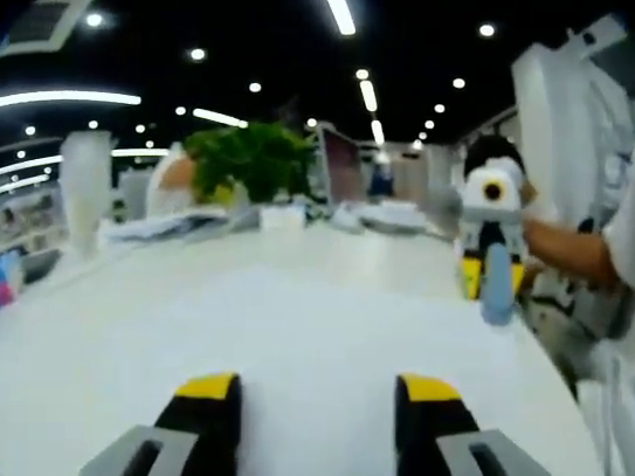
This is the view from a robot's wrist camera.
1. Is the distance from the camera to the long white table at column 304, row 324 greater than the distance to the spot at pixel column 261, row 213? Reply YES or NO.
NO
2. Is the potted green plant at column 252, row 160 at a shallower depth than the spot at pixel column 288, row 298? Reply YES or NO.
NO
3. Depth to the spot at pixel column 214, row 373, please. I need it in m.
0.119
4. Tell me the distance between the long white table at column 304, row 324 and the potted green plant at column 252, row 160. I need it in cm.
41.0
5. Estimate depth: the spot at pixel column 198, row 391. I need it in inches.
3.1
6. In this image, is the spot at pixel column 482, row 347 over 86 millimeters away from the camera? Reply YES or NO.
YES
